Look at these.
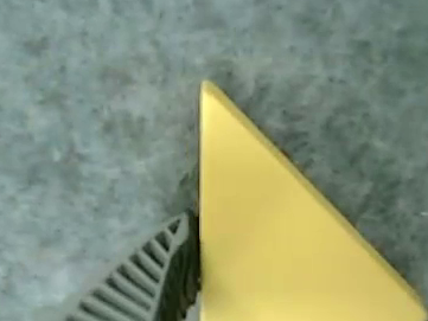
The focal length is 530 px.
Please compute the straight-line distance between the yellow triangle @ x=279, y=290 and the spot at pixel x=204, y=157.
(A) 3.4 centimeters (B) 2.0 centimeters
(A) 3.4 centimeters

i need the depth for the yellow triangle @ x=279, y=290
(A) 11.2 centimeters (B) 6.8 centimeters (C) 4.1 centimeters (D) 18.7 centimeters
(A) 11.2 centimeters

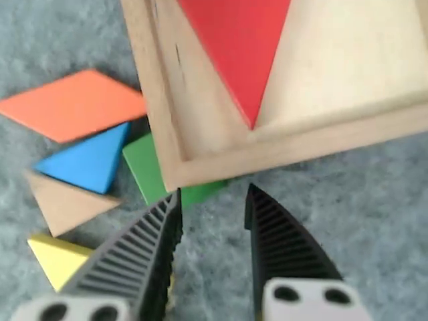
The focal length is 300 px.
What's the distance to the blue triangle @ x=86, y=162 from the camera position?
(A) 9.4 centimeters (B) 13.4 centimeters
(B) 13.4 centimeters

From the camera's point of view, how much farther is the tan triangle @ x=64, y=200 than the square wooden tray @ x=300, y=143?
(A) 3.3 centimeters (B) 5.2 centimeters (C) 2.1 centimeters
(C) 2.1 centimeters

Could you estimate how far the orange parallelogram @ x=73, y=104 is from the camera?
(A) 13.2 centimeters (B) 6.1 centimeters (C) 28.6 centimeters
(A) 13.2 centimeters

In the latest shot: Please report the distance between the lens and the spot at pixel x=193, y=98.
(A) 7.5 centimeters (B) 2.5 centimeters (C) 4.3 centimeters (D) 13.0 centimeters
(D) 13.0 centimeters

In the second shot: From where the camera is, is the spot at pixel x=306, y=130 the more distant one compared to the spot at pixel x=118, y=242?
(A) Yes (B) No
(A) Yes

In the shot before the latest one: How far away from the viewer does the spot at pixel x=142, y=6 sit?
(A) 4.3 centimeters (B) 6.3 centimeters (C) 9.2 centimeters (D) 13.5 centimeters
(C) 9.2 centimeters

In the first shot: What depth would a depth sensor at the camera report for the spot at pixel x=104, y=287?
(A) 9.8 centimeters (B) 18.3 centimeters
(A) 9.8 centimeters

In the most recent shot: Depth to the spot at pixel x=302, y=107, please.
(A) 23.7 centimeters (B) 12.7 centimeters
(B) 12.7 centimeters

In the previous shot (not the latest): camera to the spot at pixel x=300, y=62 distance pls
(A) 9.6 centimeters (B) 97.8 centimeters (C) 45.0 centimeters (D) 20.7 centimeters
(A) 9.6 centimeters

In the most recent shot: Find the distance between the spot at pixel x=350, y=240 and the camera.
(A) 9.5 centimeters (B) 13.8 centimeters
(B) 13.8 centimeters

